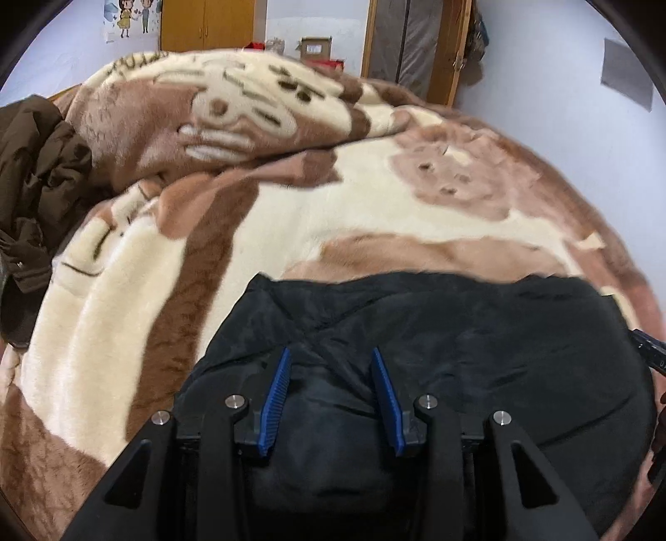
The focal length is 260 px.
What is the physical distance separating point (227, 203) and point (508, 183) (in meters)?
0.594

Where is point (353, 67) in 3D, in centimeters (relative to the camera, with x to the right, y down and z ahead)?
(23.2, -207.3, 175.8)

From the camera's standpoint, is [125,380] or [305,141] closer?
[125,380]

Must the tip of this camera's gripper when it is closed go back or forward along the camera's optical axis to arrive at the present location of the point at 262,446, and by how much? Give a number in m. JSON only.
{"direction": "back", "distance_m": 0.074}

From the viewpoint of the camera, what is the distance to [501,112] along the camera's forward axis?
1318 millimetres

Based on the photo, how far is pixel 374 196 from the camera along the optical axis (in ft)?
1.132

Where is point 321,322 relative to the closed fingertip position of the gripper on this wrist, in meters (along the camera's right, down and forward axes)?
(-0.004, -0.015, 0.007)

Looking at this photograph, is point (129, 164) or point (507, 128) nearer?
point (129, 164)

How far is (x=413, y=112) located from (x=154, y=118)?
66.3 centimetres

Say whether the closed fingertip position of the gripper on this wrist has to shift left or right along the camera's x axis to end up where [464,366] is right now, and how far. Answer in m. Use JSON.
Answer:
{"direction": "right", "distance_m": 0.073}

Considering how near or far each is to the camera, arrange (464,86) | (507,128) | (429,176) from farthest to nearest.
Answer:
(464,86) → (507,128) → (429,176)

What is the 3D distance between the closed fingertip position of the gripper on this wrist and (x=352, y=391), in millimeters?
27

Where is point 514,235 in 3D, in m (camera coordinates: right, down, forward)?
(0.295, -0.080, 0.323)

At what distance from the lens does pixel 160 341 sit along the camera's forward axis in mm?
187

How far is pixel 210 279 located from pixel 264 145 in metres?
0.277

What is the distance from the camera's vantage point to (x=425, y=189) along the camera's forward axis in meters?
0.386

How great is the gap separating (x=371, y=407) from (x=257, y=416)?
2.31 inches

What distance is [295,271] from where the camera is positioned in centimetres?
24.6

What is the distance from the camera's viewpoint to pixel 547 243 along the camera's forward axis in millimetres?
322

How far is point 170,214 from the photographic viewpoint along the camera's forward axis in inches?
11.08

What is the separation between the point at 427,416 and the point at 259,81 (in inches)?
19.65

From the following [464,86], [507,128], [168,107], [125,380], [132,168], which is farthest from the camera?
[464,86]

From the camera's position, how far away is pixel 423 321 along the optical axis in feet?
0.445

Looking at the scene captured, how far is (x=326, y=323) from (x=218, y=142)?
1.176 feet

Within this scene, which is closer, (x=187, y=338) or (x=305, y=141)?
(x=187, y=338)

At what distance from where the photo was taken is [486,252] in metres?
0.288

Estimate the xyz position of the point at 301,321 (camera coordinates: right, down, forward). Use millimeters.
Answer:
(-15, 20, 138)
